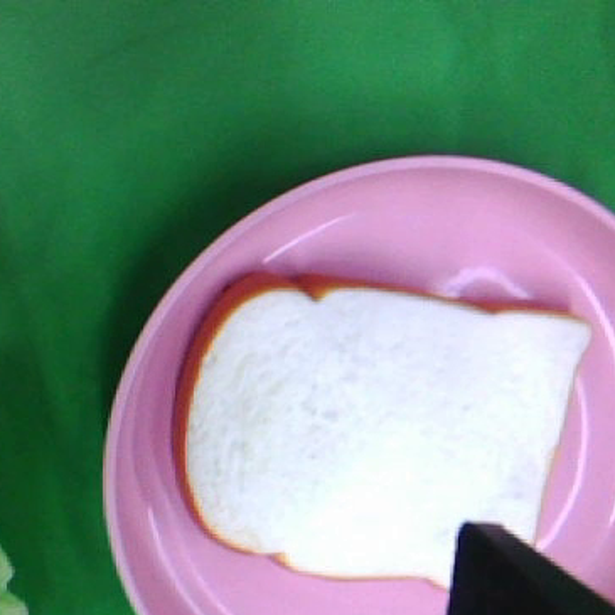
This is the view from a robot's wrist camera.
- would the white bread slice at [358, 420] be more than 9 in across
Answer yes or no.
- no
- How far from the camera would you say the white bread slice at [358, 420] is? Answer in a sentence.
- The white bread slice at [358, 420] appears at a camera distance of 10.6 in.
